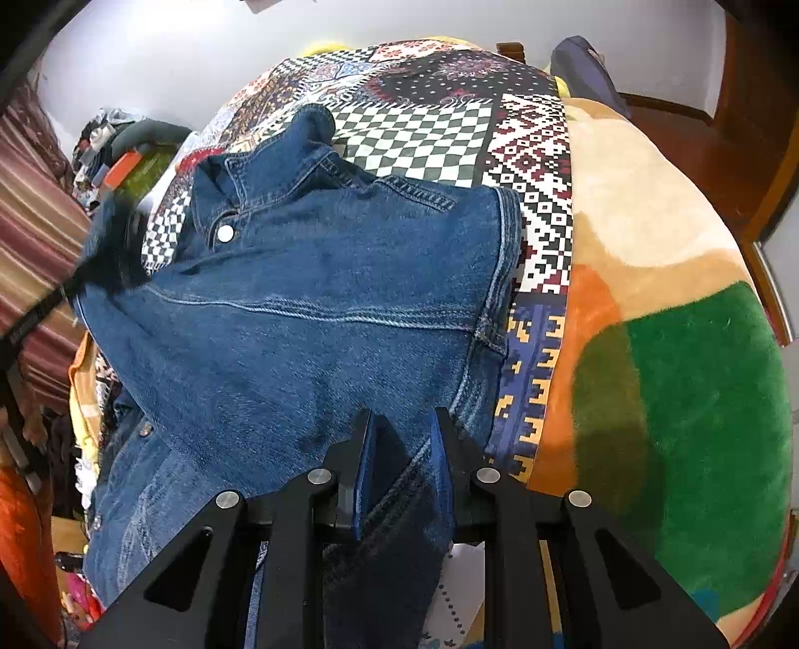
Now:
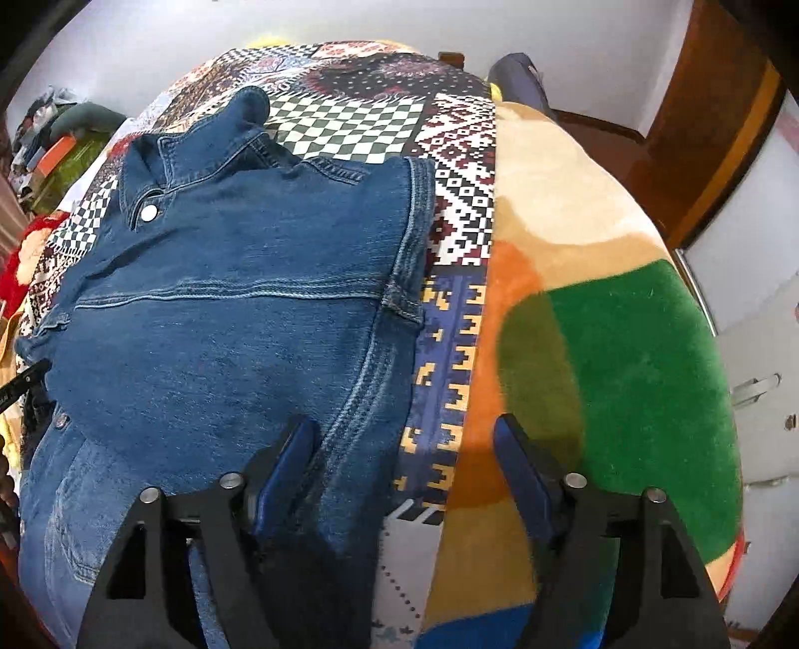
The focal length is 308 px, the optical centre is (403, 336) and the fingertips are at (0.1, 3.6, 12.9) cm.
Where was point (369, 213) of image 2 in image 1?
[459, 244]
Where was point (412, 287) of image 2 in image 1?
[500, 319]
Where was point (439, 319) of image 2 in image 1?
[519, 351]
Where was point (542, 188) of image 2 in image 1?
[619, 202]
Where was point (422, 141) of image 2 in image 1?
[495, 151]
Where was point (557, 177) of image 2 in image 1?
[633, 187]
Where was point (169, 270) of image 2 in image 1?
[252, 289]
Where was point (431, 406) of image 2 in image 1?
[506, 437]
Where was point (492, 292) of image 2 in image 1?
[571, 324]
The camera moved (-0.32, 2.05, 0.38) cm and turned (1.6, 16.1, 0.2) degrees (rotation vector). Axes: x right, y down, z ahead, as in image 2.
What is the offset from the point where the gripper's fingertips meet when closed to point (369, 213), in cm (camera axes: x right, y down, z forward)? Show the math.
In image 1: (459, 244)
Lens distortion: too large to triangulate
Depth ~ 16.0 cm
Right of the camera ~ -1.9 cm
Down from the camera ~ -6.8 cm
From the fingertips = (right, down, depth) - fingertips = (-1.9, -6.8, 16.0) - (0.1, 3.6, 12.9) = (-2.0, -10.4, 3.1) cm
Between the fingers? no
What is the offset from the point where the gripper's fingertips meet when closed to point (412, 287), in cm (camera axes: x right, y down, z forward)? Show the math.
In image 1: (500, 319)
Lens distortion: small
Without the rotation = (500, 319) rotated by (-1.6, -16.1, -0.2) degrees = (410, 328)
Disparity in y = 328 - 287 = 41 px
Pixels from centre = 328 - 336 = -8 px
Depth = (focal length * move down - pixels from centre * move ahead) / disparity = (308 * 2.05 - (-8) * 0.38) / 41 = (631.4 - (-3.04)) / 41 = 634.44 / 41 = 15.5 cm
Right of the camera = (x - centre x) * depth / focal length = (412 - 403) * 15.5 / 308 = 0.5 cm
Down from the camera = (y - centre y) * depth / focal length = (287 - 336) * 15.5 / 308 = -2.5 cm
From the fingertips = (right, down, depth) - fingertips = (0.5, -2.5, 15.5) - (0.1, 3.6, 12.9) = (0.4, -6.1, 2.6) cm
Between the fingers? no
